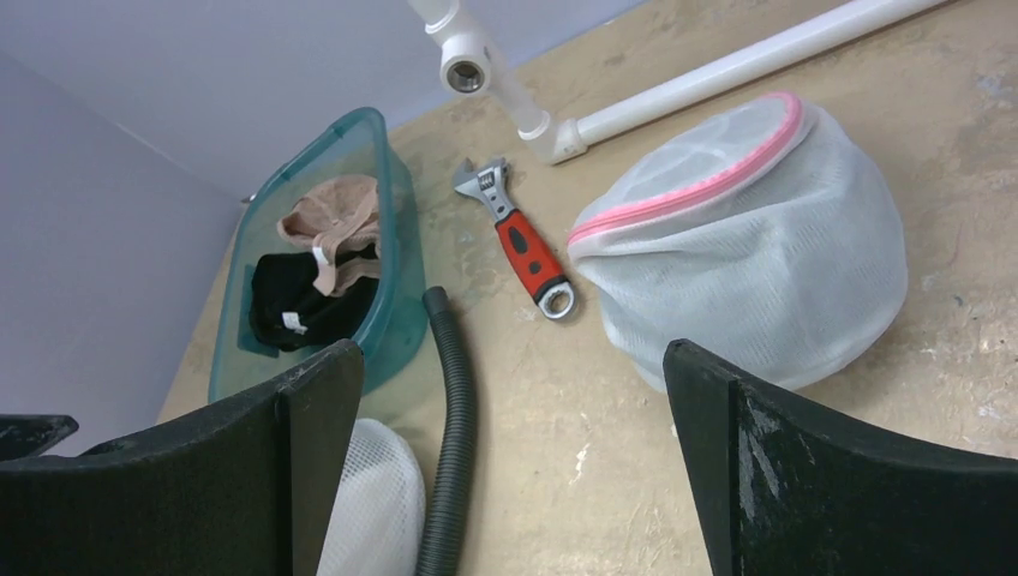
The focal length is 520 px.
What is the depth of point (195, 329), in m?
0.806
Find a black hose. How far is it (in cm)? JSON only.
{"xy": [439, 551], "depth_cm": 35.7}
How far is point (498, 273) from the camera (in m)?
0.483
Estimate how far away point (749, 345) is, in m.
0.259
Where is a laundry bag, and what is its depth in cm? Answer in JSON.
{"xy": [736, 246], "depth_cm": 26.1}
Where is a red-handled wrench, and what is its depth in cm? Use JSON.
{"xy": [478, 185], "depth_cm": 54.0}
